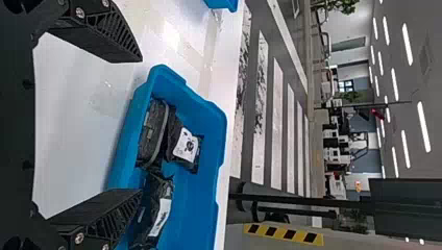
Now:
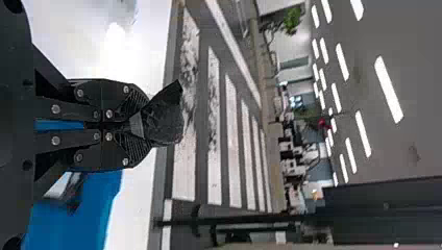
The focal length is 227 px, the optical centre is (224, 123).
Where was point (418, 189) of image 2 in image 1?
out of view
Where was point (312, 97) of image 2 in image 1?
[365, 82]
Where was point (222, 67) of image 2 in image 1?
[271, 50]
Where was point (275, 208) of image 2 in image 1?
[314, 195]
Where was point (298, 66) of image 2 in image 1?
[352, 48]
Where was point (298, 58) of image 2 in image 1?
[353, 39]
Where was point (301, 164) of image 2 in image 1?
[346, 153]
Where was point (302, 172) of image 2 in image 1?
[346, 161]
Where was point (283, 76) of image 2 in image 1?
[333, 59]
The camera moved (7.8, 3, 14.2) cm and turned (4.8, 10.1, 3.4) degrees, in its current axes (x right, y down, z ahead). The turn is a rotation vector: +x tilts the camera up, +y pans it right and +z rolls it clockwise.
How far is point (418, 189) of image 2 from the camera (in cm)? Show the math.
Match in image 1: out of view, so can't triangulate
Depth ≈ 126.5 cm
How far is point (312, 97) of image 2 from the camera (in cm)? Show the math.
Match in image 1: (365, 82)
Lens distortion: small
Corrected for the turn = (365, 82) rotated by (-4.8, -10.1, -3.4) degrees = (311, 98)
Shift in x = 311 - 312 = -1 px, too small to triangulate
Depth ≈ 1015.8 cm
